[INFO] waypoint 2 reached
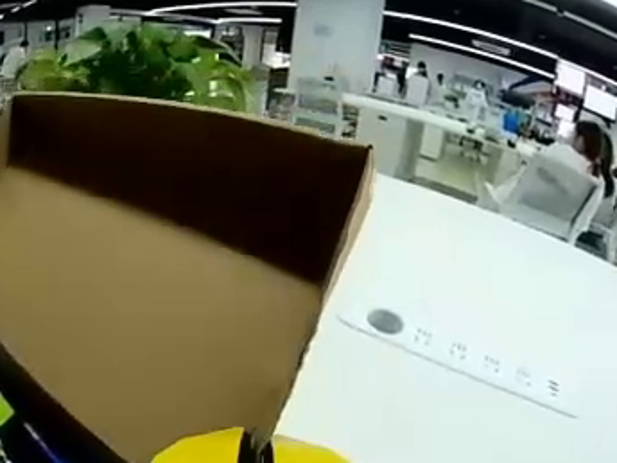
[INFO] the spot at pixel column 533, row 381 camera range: 337 mm
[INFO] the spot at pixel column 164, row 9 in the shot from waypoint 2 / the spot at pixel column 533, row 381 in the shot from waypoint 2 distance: 6813 mm
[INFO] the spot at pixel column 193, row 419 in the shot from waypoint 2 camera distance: 142 mm
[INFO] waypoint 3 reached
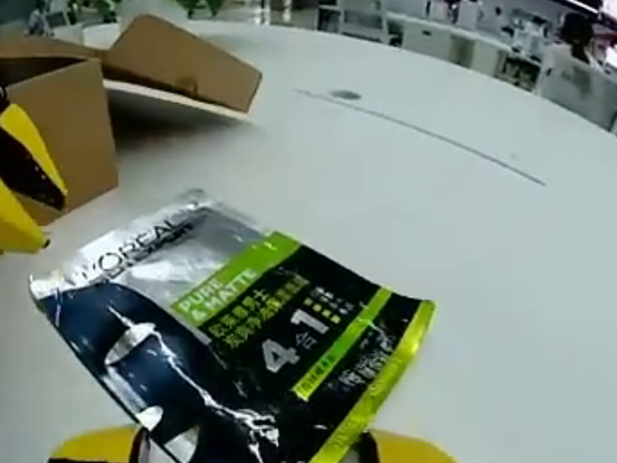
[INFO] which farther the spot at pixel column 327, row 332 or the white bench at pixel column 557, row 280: the white bench at pixel column 557, row 280
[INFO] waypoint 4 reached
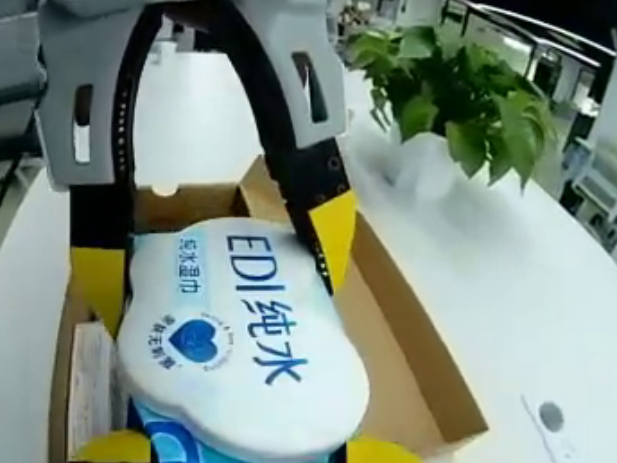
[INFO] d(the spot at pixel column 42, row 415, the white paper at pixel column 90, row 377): 87 mm
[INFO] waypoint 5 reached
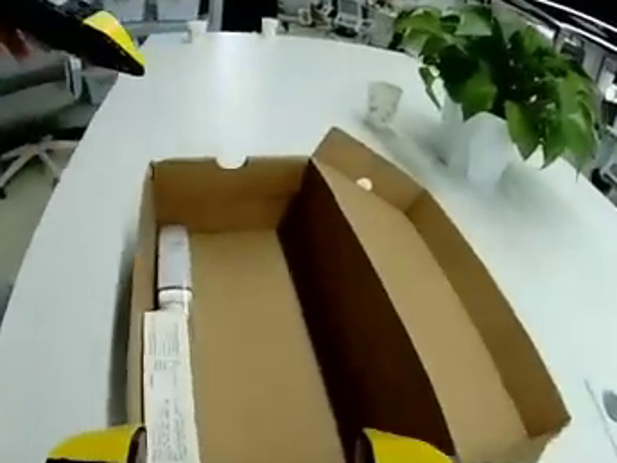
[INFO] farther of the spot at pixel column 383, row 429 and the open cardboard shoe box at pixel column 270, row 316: the open cardboard shoe box at pixel column 270, row 316
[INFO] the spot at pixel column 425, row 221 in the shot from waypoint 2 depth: 705 mm
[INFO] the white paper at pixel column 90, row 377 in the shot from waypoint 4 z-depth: 201 mm
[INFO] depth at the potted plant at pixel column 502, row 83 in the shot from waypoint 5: 474 mm
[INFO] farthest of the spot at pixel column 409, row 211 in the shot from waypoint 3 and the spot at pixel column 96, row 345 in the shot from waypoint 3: the spot at pixel column 409, row 211 in the shot from waypoint 3
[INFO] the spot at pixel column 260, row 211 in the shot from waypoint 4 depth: 363 mm
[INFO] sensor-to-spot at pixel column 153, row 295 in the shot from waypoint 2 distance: 174 mm
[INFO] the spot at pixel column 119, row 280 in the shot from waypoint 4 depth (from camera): 120 mm
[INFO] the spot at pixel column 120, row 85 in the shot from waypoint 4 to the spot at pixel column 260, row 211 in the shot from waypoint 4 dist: 260 mm
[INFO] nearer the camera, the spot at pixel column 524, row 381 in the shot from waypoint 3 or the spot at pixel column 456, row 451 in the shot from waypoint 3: the spot at pixel column 456, row 451 in the shot from waypoint 3
